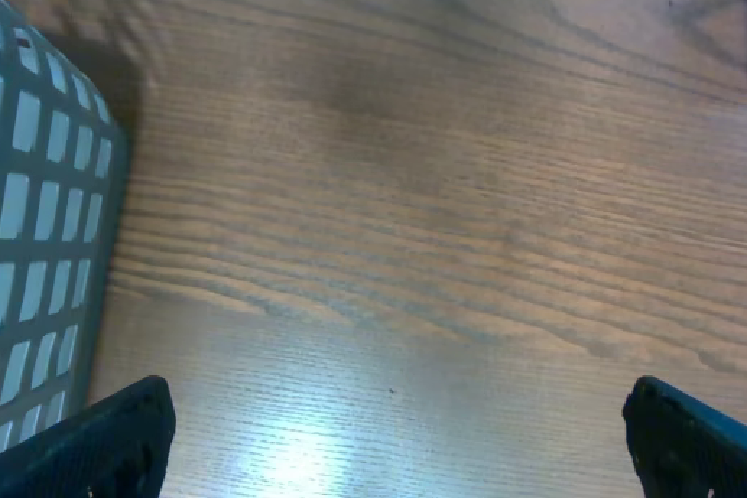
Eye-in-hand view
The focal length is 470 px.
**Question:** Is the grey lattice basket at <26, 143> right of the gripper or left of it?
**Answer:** left

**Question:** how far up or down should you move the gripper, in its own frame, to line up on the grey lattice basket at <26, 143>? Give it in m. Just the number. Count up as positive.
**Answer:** 0.024

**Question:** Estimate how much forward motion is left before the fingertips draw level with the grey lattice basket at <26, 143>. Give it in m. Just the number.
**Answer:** 0.115

